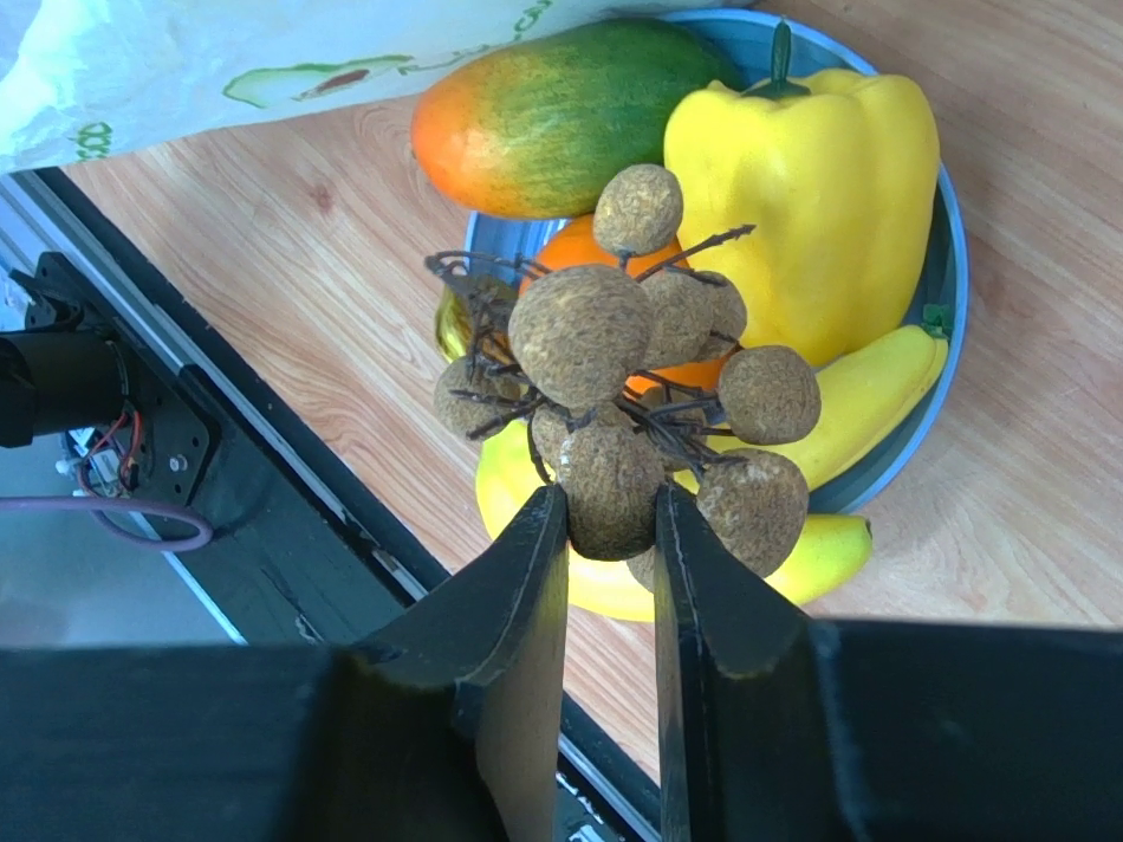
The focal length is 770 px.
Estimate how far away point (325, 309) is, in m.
0.413
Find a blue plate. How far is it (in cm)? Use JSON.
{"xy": [945, 257], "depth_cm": 24.2}
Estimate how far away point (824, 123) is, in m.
0.204
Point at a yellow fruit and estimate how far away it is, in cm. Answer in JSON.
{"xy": [802, 186], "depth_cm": 20.4}
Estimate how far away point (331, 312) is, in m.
0.411
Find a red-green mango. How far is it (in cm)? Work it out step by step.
Location: (571, 115)
Edge pixels: (419, 166), (737, 76)
Size in the image = sqrt((737 - 419)^2 + (166 - 76)^2) = 330 px
Actual size ≈ 11.5 cm
Depth = focal length * actual size / size in the image = 770 * 11.5 / 330 = 26.8 cm
